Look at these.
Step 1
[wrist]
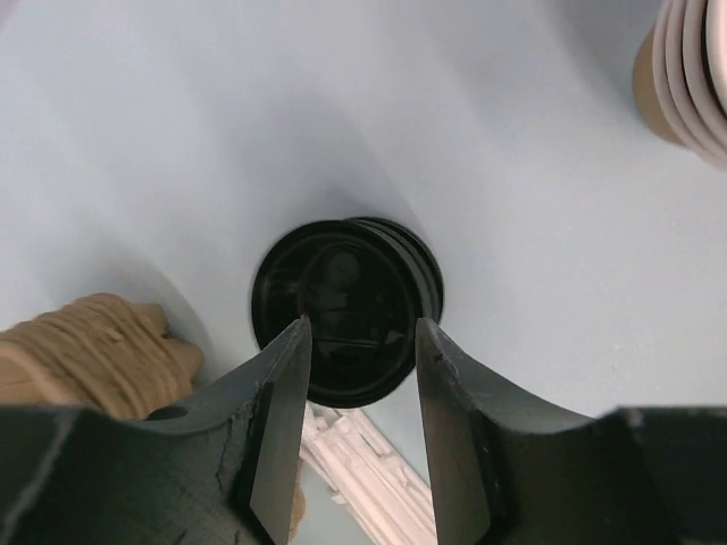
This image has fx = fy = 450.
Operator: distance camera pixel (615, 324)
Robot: 9.4 inches.
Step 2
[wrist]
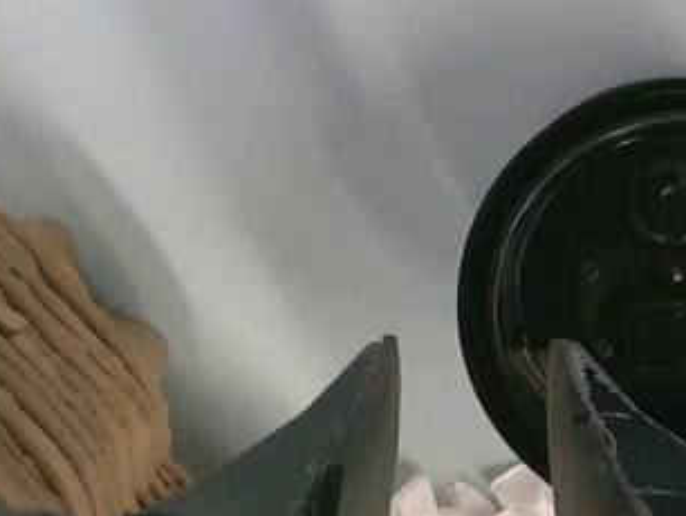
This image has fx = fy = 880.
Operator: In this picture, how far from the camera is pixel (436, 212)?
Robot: 9.7 inches.
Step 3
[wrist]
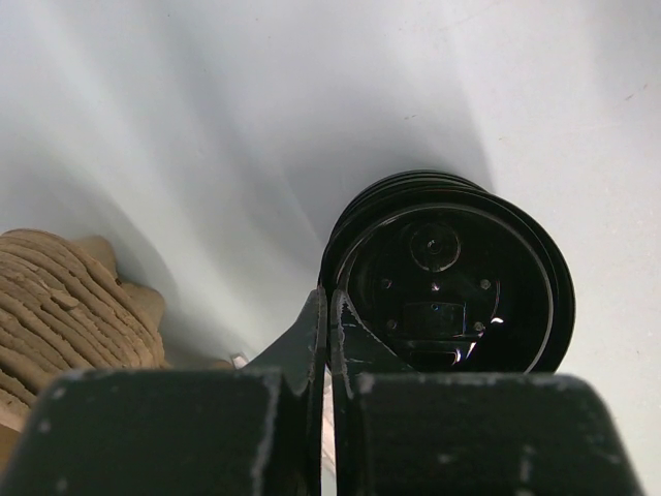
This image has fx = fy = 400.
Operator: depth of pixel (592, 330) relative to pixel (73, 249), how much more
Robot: 1.2 inches.
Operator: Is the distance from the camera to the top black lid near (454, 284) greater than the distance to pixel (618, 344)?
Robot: No.
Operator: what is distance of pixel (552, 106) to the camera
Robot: 6.9 inches.
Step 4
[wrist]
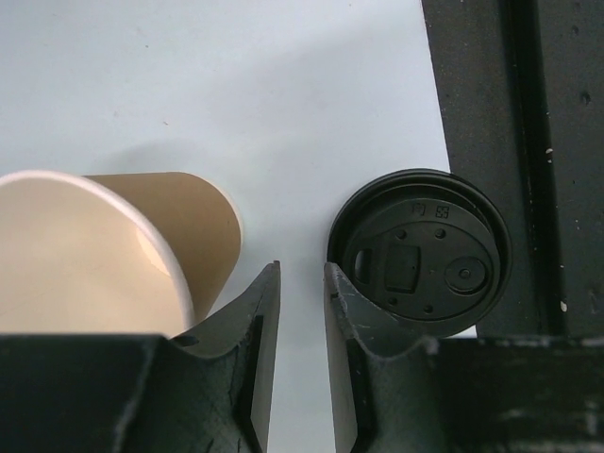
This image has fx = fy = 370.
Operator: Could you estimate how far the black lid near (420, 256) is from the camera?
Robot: 6.6 inches.
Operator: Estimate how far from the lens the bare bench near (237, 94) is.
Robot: 7.1 inches.
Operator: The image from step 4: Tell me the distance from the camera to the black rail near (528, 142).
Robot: 6.5 inches.
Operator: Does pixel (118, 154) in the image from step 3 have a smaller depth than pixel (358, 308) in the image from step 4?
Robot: No.
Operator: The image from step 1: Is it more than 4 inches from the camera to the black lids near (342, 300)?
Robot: Yes.
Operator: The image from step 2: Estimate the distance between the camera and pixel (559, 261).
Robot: 6.5 inches.
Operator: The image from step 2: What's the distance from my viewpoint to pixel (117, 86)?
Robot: 10.3 inches.
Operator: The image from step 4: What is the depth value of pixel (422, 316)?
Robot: 6.9 inches.
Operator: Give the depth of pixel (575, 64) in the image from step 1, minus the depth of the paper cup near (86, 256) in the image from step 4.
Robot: 2.1 inches.
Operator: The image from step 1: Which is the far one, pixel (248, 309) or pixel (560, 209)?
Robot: Pixel (248, 309).
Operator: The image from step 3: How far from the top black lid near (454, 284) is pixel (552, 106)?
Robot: 3.6 inches.
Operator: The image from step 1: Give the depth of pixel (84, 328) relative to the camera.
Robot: 10.1 inches.
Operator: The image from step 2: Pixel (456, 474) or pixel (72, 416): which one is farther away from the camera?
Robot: Pixel (456, 474).
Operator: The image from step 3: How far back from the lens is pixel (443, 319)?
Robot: 6.3 inches.
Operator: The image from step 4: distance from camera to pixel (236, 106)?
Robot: 7.1 inches.
